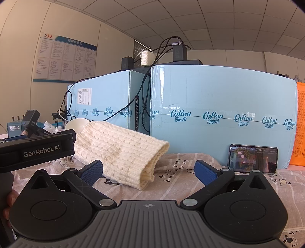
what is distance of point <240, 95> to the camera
About 293 mm from the camera.

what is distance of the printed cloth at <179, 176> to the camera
About 280 mm from the camera.

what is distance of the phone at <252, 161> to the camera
About 279 mm from the camera.

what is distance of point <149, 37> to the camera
About 3052 mm from the camera.

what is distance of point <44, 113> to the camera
About 1568 mm from the camera.

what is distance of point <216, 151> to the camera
About 329 mm from the camera.

